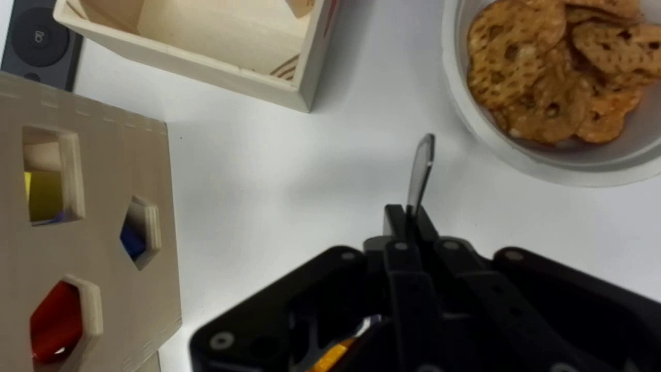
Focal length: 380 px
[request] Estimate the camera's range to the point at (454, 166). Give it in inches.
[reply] 9.7 inches.
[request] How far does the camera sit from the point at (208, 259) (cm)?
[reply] 25.7 centimeters.
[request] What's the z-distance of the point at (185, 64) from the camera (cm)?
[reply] 20.5 centimeters.
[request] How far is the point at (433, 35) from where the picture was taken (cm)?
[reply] 24.4 centimeters.
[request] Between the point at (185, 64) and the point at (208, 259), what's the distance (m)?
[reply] 0.127 meters.
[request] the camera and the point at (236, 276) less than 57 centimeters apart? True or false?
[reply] True.
